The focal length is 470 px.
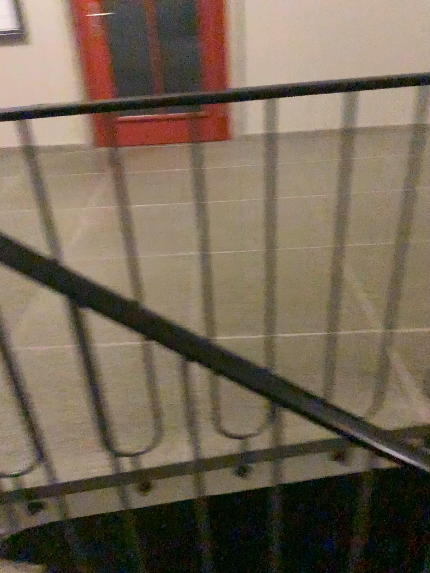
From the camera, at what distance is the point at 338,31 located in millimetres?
3689

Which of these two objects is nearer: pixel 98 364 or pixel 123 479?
pixel 123 479

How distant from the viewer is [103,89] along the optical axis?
3.89 meters

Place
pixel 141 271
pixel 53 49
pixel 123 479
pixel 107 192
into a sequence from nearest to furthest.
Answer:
pixel 123 479 < pixel 141 271 < pixel 107 192 < pixel 53 49

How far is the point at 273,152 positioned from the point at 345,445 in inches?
105

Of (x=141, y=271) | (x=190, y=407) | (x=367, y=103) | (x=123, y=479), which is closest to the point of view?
(x=123, y=479)

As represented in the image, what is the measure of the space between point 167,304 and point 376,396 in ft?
2.80

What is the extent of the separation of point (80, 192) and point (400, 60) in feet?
8.66

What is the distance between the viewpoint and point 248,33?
3.70 metres

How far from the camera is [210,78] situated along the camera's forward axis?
3.82 meters

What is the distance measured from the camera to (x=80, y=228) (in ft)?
8.63

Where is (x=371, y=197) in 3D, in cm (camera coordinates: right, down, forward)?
(95, -50, 285)

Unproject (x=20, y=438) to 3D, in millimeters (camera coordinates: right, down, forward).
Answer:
(-555, 454, 1358)

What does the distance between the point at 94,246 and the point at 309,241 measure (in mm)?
1090

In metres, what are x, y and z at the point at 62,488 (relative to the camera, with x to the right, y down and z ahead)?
(-0.33, 0.46, 1.04)

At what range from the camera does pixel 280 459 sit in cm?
125

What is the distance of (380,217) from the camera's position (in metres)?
2.60

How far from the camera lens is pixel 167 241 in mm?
2434

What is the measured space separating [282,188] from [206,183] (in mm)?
521

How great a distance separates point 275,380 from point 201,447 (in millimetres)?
694

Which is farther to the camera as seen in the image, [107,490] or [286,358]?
[286,358]

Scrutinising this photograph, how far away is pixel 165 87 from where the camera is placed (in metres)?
3.83

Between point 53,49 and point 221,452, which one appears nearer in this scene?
point 221,452
